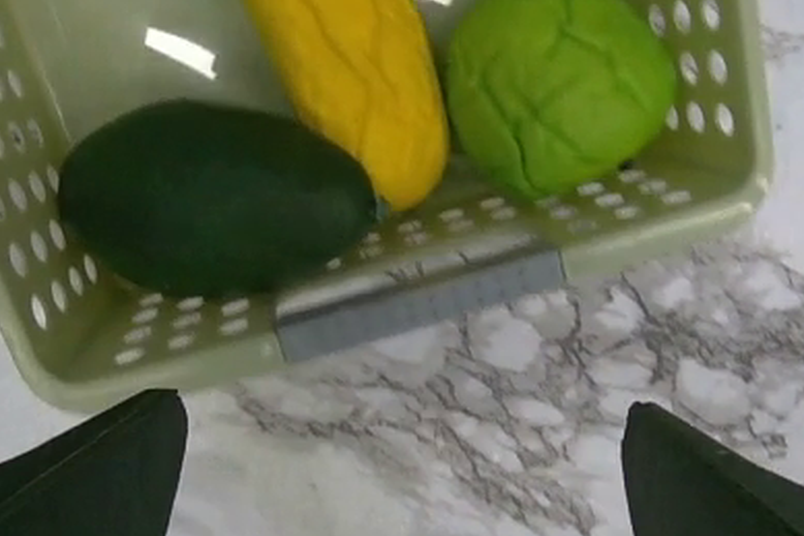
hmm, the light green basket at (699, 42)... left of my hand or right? right
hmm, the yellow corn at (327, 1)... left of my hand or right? left
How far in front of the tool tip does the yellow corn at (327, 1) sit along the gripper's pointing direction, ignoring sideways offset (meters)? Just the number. 0.130
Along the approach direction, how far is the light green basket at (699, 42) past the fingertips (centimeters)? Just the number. 12.5
